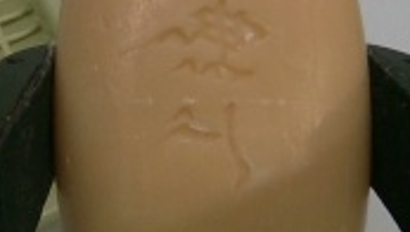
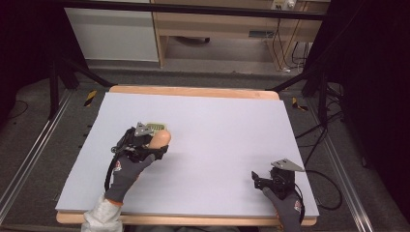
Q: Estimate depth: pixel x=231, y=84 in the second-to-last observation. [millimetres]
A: ~78 mm
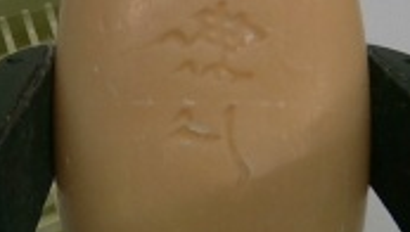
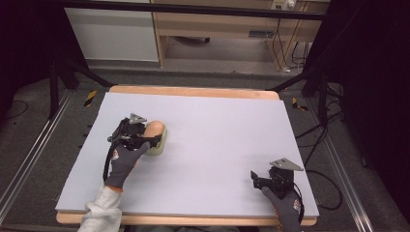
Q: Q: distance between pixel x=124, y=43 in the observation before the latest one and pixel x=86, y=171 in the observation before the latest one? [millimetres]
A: ~21 mm
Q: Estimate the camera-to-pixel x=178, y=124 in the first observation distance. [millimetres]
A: ~78 mm
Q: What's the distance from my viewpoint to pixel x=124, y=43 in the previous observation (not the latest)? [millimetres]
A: ~78 mm
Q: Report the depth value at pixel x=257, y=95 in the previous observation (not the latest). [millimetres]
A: ~79 mm
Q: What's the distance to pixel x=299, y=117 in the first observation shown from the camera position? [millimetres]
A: ~79 mm
